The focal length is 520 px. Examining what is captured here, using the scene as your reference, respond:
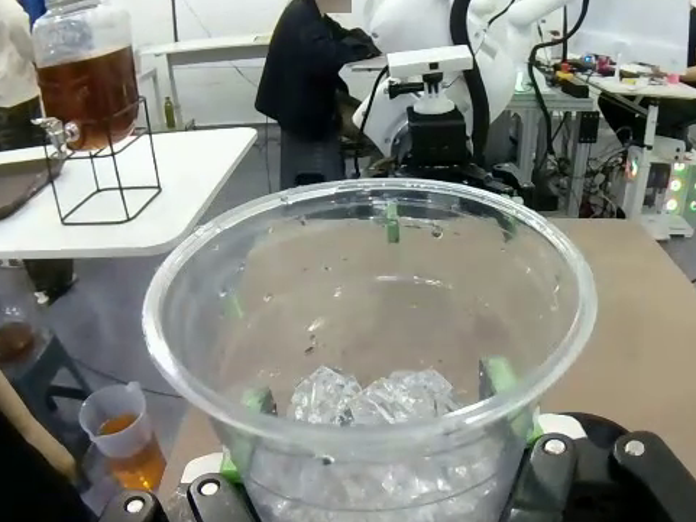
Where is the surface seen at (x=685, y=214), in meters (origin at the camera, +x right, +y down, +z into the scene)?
(1.854, -0.253, 2.453)

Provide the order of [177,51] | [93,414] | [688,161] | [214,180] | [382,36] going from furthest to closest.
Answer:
[177,51]
[688,161]
[93,414]
[214,180]
[382,36]

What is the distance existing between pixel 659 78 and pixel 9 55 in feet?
9.222

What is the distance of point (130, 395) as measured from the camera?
128.7 centimetres

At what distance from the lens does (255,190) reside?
3.368 meters

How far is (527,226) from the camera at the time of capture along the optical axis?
0.140 m

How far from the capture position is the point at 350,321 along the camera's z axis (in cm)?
17.6

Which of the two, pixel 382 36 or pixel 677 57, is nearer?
pixel 382 36

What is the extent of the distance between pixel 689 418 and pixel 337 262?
424 millimetres

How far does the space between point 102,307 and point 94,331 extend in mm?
185

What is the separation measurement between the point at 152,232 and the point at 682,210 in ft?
8.937

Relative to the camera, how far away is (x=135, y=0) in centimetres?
358.0

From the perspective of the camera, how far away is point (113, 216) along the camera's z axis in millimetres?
795

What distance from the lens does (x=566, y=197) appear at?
7.954 feet

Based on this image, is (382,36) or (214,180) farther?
(214,180)

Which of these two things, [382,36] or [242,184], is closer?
[382,36]

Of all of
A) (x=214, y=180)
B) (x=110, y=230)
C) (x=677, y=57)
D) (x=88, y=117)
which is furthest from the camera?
(x=677, y=57)

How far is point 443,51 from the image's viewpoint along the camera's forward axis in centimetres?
43.6

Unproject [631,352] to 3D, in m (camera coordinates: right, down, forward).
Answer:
(0.299, 0.098, 0.491)

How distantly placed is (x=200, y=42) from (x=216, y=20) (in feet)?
2.165

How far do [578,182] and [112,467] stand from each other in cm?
226.5

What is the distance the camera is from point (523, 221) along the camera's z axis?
0.141 metres

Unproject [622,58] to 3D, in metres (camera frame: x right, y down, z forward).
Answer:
(1.246, -0.927, 2.027)
